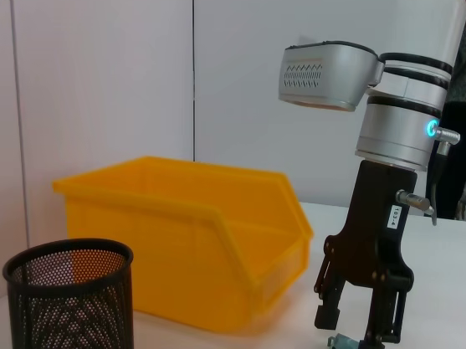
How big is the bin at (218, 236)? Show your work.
Physical size ≈ 23.8 cm
Edges: (68, 228), (307, 260)
Size in pixels = √((307 − 68)² + (260 − 228)²) = 241 px
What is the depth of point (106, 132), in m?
0.67
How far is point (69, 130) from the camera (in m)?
0.60
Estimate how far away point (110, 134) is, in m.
0.67
